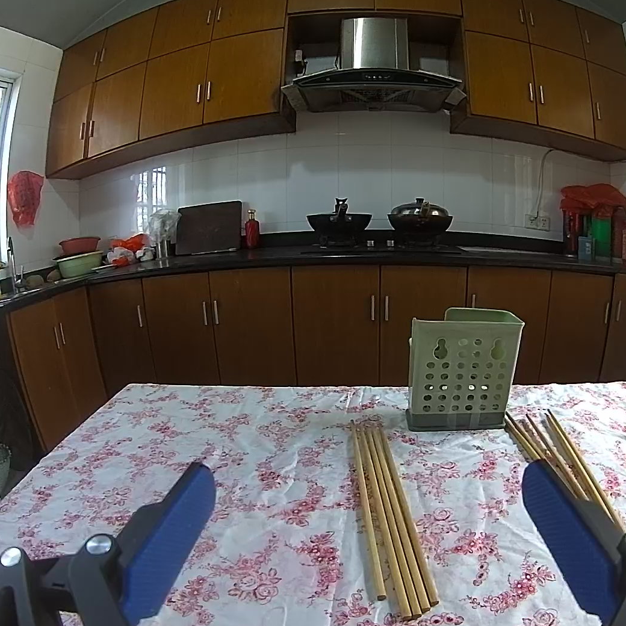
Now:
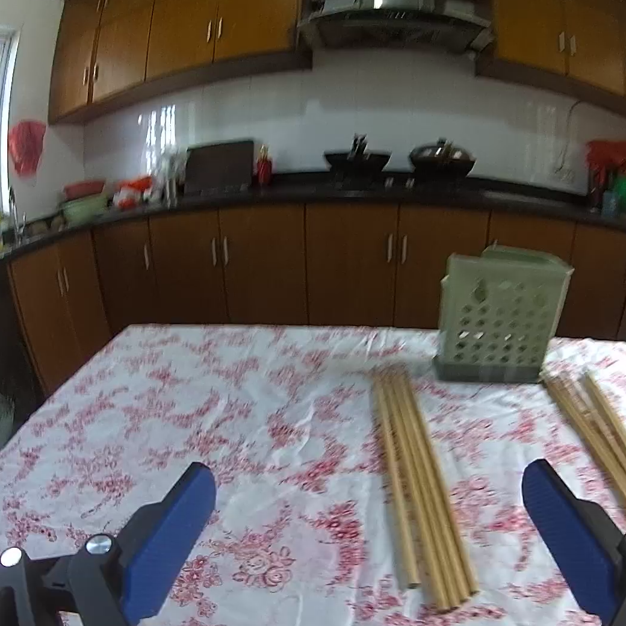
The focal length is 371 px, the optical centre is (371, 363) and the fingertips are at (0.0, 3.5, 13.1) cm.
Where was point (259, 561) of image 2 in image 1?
[250, 580]
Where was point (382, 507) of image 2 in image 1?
[356, 536]
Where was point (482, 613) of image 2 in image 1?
[442, 620]
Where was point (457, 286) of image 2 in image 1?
[420, 345]
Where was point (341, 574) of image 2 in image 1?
[320, 589]
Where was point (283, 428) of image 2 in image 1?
[271, 473]
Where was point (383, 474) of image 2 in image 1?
[357, 510]
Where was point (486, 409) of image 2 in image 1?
[451, 453]
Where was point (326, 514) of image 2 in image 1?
[308, 542]
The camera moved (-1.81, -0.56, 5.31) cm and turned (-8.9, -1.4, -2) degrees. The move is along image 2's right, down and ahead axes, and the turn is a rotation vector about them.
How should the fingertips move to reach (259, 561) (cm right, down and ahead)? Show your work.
Match in image 1: (250, 580)
Lens distortion: too large to triangulate
Estimated depth ≈ 21.0 cm
Right of the camera ≈ -7.3 cm
Down from the camera ≈ 13.0 cm
From the fingertips = (right, down, depth) − fingertips = (-7.3, 13.0, 21.0) − (0.0, 3.5, 13.1) = (-7.3, 9.5, 7.9) cm
Between the fingers? no
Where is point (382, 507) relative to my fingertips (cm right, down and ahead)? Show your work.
Match in image 1: (356, 536)
Lens distortion: too large to triangulate
Estimated depth ≈ 26.0 cm
Right of the camera ≈ 0.8 cm
Down from the camera ≈ 10.7 cm
From the fingertips = (right, down, depth) − fingertips = (0.8, 10.7, 26.0) − (0.0, 3.5, 13.1) = (0.8, 7.2, 12.9) cm
Between the fingers? no
